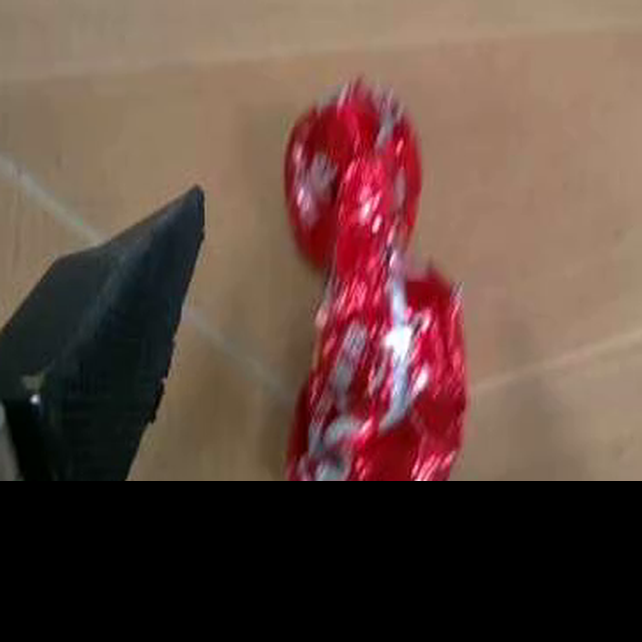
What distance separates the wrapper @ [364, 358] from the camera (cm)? 18.2
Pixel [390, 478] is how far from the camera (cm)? 17.8
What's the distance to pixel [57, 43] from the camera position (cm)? 26.2
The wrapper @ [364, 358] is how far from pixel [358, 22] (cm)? 15.4
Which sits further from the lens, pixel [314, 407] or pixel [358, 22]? pixel [358, 22]
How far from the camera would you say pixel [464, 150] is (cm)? 26.0
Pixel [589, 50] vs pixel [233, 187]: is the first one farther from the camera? yes
